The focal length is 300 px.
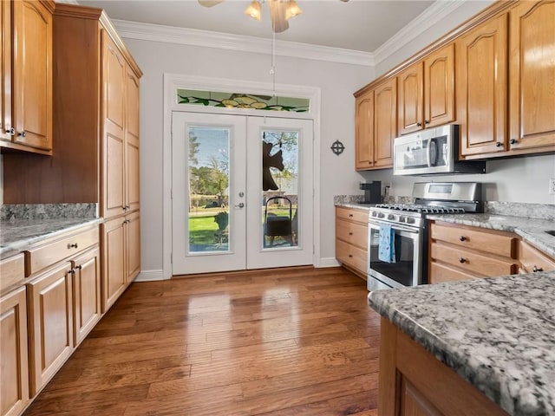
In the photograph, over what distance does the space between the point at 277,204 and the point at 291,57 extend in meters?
1.92

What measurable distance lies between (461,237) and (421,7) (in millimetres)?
2460

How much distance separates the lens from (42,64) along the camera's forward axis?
205 centimetres

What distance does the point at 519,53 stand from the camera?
1.98 m

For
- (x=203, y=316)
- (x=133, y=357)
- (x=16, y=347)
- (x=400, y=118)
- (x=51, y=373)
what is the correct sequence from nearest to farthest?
(x=16, y=347)
(x=51, y=373)
(x=133, y=357)
(x=203, y=316)
(x=400, y=118)

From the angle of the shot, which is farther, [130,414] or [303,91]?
[303,91]

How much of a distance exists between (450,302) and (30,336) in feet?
5.76

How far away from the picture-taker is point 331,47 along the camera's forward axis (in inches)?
153

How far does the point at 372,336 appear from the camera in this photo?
2213mm

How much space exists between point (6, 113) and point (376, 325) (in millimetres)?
2890

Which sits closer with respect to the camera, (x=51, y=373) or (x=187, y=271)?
(x=51, y=373)

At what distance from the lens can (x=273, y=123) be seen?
12.6 feet

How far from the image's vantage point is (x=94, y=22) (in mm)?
2178

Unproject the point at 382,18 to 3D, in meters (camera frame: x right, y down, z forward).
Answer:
(1.15, -2.06, 3.23)

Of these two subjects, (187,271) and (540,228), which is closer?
(540,228)

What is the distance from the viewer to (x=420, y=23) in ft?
10.7

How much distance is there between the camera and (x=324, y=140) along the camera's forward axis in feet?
13.2

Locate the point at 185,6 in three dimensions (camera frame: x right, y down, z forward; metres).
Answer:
(-0.94, -2.04, 3.01)

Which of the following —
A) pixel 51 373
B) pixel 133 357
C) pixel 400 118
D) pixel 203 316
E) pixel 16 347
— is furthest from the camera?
pixel 400 118

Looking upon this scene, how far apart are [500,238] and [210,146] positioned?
9.98 ft

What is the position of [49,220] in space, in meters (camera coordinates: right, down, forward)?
(-1.58, 0.09, 2.06)

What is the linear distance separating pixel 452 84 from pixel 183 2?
2637mm

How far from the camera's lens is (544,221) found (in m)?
2.05
